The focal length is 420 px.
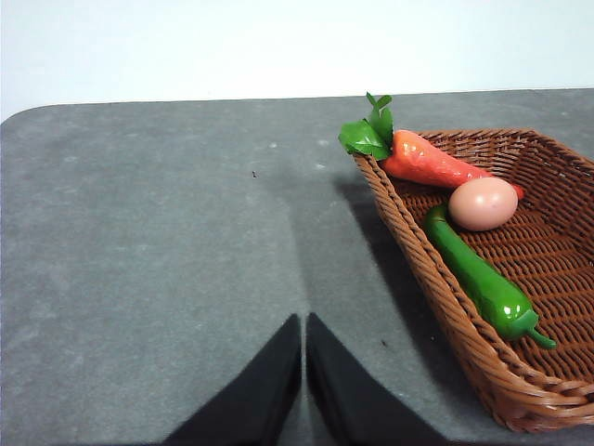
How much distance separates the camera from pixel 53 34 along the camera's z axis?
2.127 ft

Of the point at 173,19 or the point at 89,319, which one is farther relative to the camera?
the point at 173,19

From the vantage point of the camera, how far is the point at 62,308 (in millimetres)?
306

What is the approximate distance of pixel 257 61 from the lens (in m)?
0.713

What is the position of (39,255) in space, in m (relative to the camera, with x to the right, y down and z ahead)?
(-0.223, 0.027, 0.357)

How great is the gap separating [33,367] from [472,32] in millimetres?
784

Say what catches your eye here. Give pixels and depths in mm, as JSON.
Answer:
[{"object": "basket", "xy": [436, 278], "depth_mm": 234}, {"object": "red-orange carrot", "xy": [426, 160], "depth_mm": 373}, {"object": "green pepper", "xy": [479, 276], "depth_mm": 268}, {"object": "pinkish egg-like ball", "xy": [483, 203], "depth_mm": 341}]

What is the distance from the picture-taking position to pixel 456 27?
28.67 inches

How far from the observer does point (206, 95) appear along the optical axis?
28.82 inches

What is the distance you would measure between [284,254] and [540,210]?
0.241 m

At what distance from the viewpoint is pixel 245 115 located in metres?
0.666

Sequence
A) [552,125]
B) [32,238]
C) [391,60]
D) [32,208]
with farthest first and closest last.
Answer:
[391,60]
[552,125]
[32,208]
[32,238]

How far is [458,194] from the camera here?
35.4 centimetres

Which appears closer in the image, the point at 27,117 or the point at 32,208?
the point at 32,208

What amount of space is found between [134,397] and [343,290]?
0.159m

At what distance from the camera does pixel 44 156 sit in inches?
20.71

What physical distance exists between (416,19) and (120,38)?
0.482 metres

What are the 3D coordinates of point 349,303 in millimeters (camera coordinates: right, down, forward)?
(34, 59, 312)
